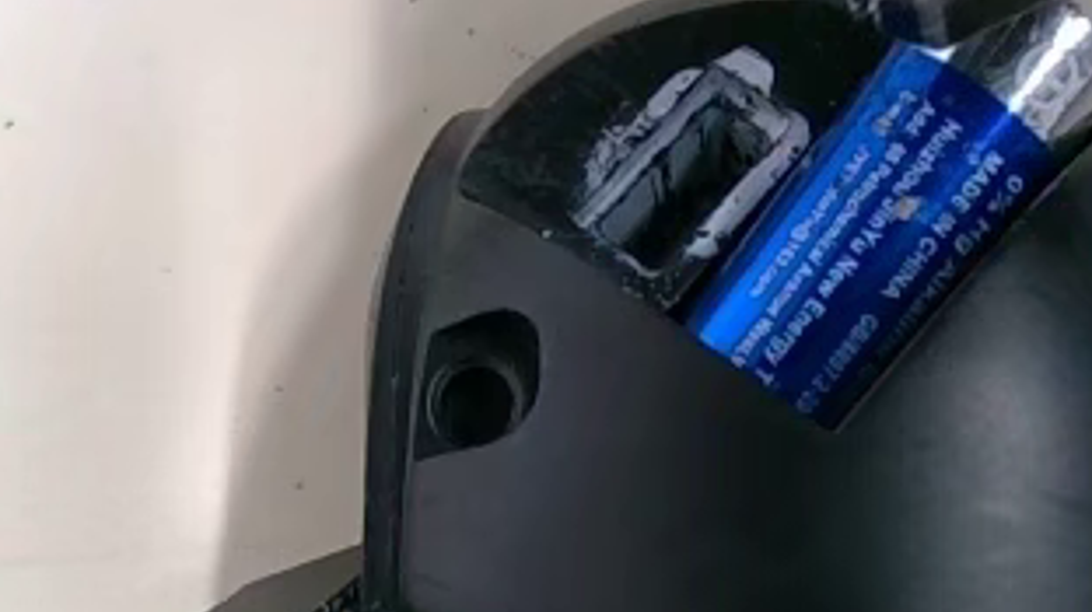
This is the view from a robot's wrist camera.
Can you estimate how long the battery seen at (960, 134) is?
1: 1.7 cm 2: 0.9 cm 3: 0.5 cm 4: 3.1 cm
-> 4
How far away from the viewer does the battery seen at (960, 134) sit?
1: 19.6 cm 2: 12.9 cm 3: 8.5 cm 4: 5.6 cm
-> 3
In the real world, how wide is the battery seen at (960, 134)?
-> 1.3 cm
